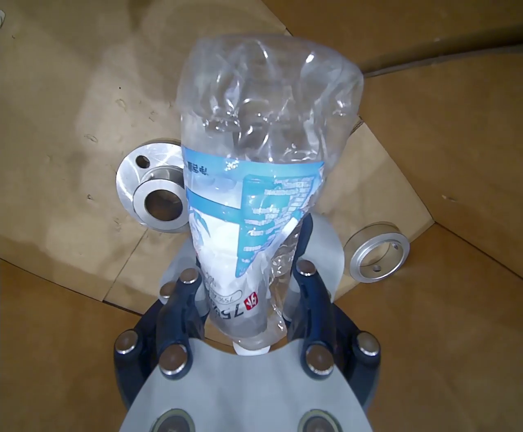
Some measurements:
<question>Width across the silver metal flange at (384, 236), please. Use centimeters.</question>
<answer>4.9 cm</answer>
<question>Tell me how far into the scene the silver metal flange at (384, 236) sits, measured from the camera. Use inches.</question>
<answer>5.9 in</answer>
